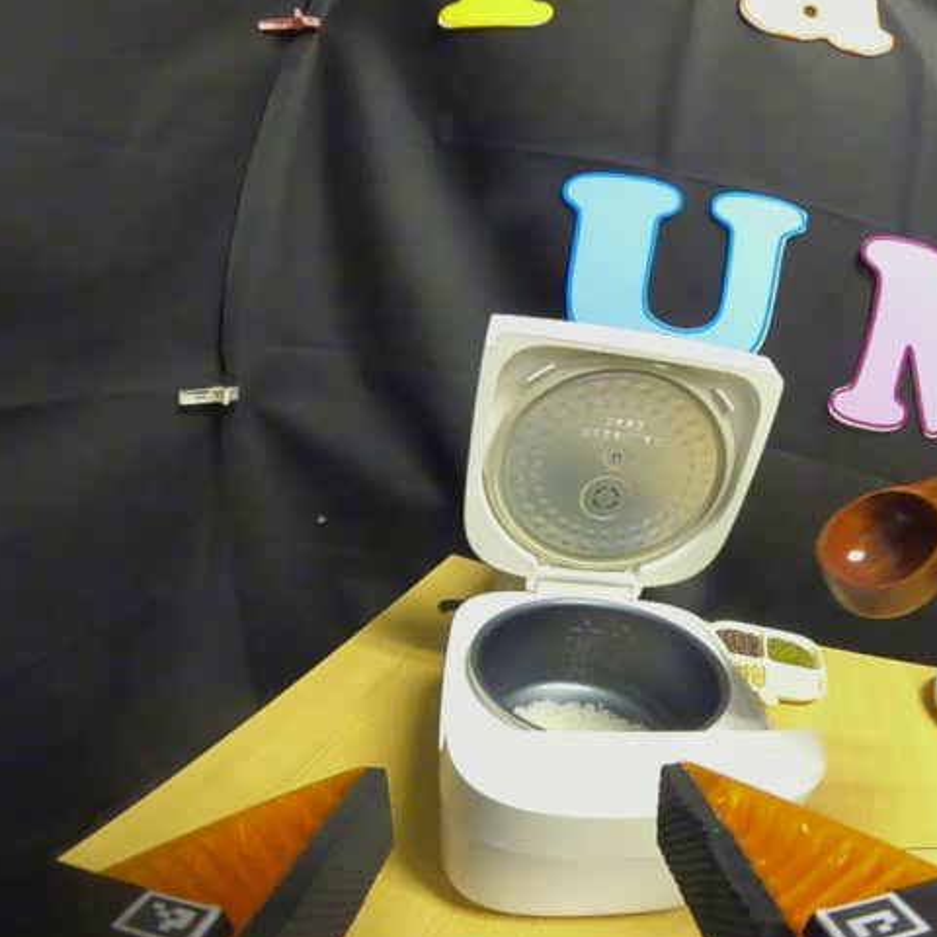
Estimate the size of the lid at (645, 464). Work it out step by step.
Actual size ≈ 23.8 cm
Opposite edges: (472, 441), (748, 479)
Size in pixels = sqrt((748 - 472)^2 + (479 - 441)^2) = 279 px
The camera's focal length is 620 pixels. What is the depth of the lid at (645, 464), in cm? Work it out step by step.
Depth = focal length * actual size / size in pixels = 620 * 23.8 / 279 = 52.9 cm
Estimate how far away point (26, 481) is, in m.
0.61
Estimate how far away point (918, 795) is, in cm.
46.1
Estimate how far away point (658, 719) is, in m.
0.54
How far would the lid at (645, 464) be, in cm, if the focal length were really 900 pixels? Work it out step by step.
Depth = focal length * actual size / size in pixels = 900 * 23.8 / 279 = 76.8 cm
